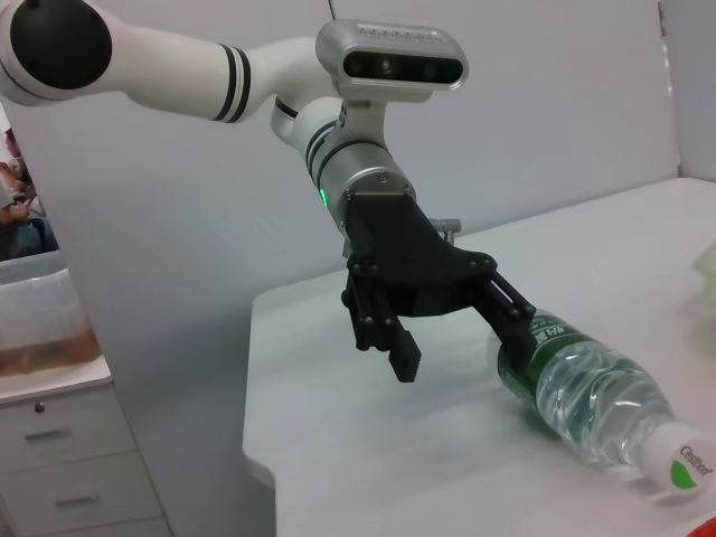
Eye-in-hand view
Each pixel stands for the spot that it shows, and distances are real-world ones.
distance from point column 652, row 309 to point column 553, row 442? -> 202 mm
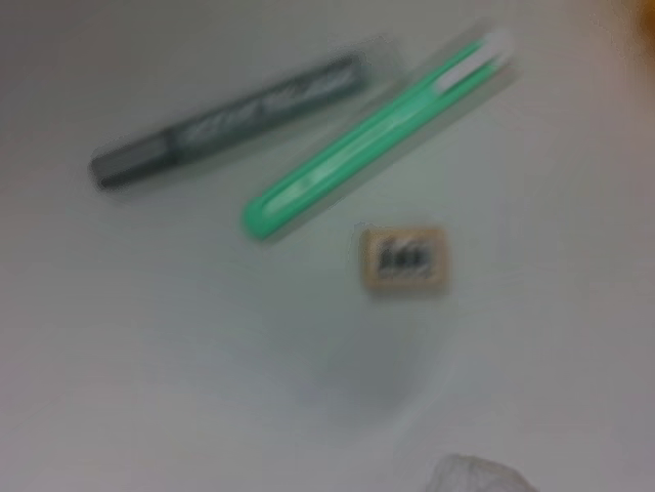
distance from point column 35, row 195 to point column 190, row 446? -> 121 mm
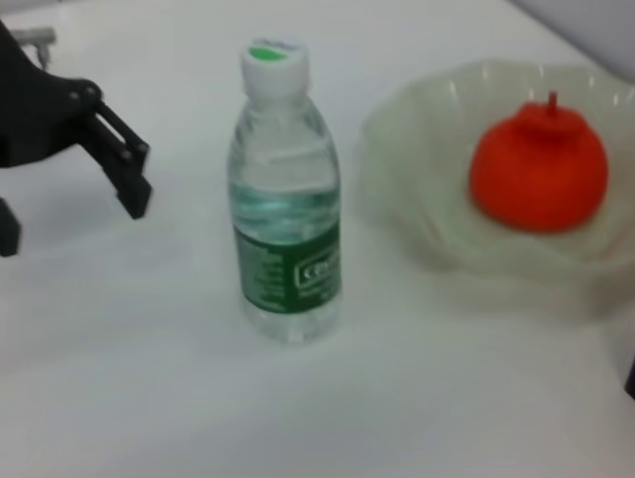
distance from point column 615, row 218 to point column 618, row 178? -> 38 mm
